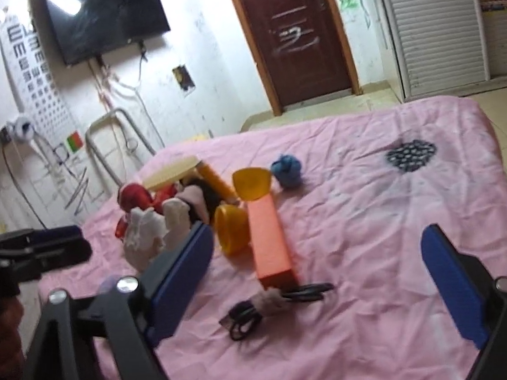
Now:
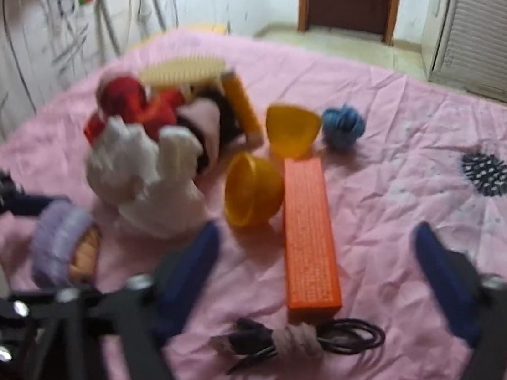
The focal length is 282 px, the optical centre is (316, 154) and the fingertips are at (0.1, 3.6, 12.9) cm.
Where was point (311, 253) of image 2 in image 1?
[269, 246]
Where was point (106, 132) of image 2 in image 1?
[131, 219]
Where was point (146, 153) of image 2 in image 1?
[158, 222]
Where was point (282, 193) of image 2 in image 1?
[247, 221]
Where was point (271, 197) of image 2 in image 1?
[241, 226]
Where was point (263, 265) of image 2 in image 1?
[250, 271]
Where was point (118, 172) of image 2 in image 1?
[144, 238]
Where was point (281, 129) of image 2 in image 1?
[244, 187]
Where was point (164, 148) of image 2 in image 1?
[167, 212]
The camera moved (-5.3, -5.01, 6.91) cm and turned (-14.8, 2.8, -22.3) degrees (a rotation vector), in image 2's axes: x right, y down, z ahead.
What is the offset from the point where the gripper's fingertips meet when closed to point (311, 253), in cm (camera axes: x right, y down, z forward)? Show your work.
In image 1: (269, 246)
Lens distortion: small
With the camera's turn undone = (269, 246) rotated by (14.8, -2.8, 22.3) degrees = (240, 146)
Disparity in y = 146 - 253 = -107 px
Pixels from centre = 146 - 154 = -8 px
Depth = (focal length × move down - pixels from centre × move ahead) / disparity = (282 × (-5.01) - (-8) × 6.91) / (-107) = (-1412.82 - (-55.28)) / (-107) = -1357.54 / (-107) = 12.7 cm
Right of the camera ≈ -0.2 cm
Down from the camera ≈ 4.6 cm
Offset = (right, down, depth) - fingertips = (-0.2, 4.6, 12.7) - (0.1, 3.6, 12.9) = (-0.3, 1.0, -0.2) cm
Between the fingers? yes
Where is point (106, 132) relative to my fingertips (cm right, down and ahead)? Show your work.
In image 1: (131, 219)
Lens distortion: noticeable, but triangulation still works here
With the camera's turn undone = (131, 219) rotated by (14.8, -2.8, 22.3) degrees = (112, 67)
Disparity in y = 67 - 132 = -65 px
Pixels from centre = 67 - 154 = -87 px
Depth = (focal length × move down - pixels from centre × move ahead) / disparity = (282 × (-5.01) - (-87) × 6.91) / (-65) = (-1412.82 - (-601.17)) / (-65) = -811.65 / (-65) = 12.5 cm
Right of the camera ≈ -11.7 cm
Down from the camera ≈ -1.2 cm
Offset = (right, down, depth) - fingertips = (-11.7, -1.2, 12.5) - (0.1, 3.6, 12.9) = (-11.8, -4.8, -0.4) cm
Between the fingers? no
